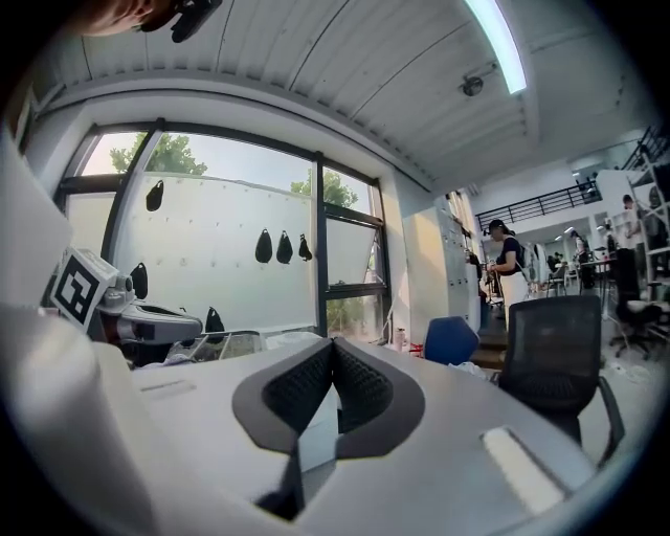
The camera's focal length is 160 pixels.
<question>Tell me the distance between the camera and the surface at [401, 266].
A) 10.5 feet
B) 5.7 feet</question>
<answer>B</answer>
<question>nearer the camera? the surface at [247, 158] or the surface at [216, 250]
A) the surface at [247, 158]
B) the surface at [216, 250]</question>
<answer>B</answer>
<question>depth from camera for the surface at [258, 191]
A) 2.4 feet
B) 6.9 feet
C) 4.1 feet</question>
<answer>C</answer>
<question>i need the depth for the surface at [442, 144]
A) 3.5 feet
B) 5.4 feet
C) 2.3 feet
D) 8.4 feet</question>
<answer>B</answer>
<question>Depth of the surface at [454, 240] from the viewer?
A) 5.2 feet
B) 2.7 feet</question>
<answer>A</answer>
